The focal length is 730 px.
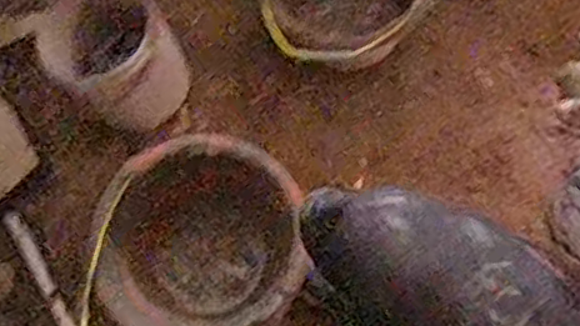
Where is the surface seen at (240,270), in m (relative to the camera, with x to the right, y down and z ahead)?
(-0.078, 0.169, 1.137)

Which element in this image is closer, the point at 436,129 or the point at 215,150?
the point at 215,150

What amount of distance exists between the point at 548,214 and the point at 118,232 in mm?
652

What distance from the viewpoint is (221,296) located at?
43.55 inches

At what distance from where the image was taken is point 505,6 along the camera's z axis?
124.5 centimetres

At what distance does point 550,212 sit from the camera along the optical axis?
1129 millimetres

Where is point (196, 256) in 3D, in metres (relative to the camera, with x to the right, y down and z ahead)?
(-0.143, 0.144, 1.105)

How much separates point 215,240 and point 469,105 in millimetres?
465

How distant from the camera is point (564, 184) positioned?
3.740 ft

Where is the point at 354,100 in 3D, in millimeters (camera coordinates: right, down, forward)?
(106, -103, 1208)

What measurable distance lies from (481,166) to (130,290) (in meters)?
0.578

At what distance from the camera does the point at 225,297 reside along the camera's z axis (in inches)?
43.60

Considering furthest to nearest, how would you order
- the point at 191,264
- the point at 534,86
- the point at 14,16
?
1. the point at 14,16
2. the point at 534,86
3. the point at 191,264

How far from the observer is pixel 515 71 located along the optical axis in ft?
3.986

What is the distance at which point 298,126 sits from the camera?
4.011 feet

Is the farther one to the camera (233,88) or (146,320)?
(233,88)

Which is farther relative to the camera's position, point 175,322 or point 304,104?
point 304,104

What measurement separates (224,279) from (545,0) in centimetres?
71.5

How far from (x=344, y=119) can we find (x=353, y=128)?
2.1cm

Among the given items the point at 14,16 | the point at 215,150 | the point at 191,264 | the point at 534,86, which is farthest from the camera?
the point at 14,16

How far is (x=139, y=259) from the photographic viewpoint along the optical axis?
3.427 feet

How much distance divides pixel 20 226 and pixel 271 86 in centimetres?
49.6

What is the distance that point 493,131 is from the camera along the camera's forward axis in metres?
1.182
